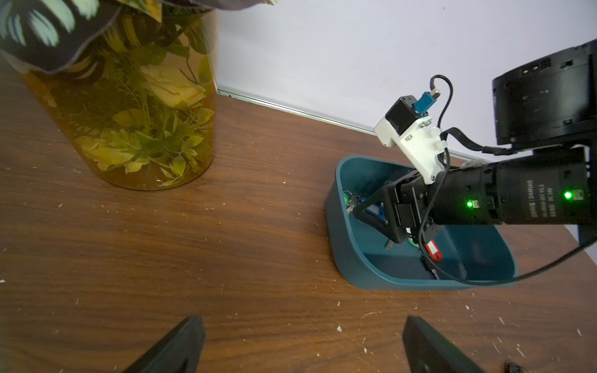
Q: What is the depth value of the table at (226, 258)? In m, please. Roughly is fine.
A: approx. 0.23 meters
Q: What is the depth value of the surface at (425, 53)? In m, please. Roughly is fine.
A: approx. 0.38 meters
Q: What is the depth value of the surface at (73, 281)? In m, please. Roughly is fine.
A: approx. 0.18 meters
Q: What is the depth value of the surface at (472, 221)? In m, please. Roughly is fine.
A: approx. 0.20 meters
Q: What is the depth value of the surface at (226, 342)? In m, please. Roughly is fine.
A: approx. 0.19 meters
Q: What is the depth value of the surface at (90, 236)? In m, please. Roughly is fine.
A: approx. 0.20 meters
